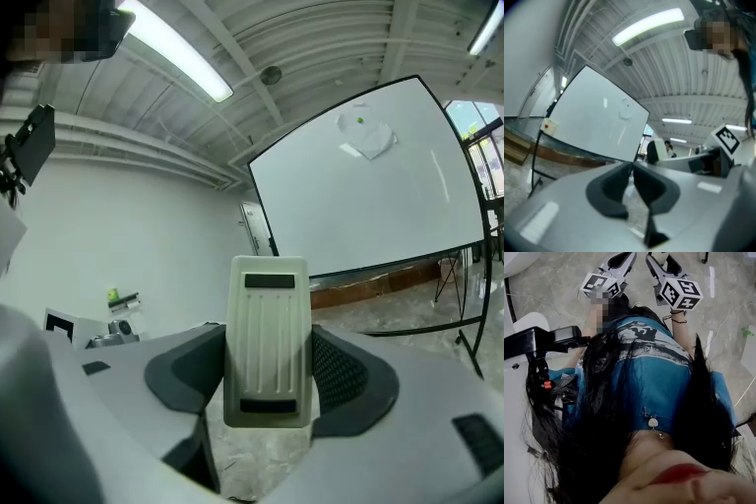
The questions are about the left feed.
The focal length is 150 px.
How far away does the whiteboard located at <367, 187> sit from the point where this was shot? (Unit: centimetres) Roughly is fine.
Around 56 centimetres

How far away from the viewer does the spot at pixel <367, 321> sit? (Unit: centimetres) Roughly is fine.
Around 126 centimetres

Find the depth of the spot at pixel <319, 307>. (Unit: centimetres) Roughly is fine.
Around 202 centimetres

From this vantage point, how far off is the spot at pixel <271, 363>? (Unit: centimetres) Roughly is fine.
Around 8 centimetres

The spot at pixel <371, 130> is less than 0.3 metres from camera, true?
No

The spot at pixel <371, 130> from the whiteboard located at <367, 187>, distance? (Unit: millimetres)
Around 300 millimetres

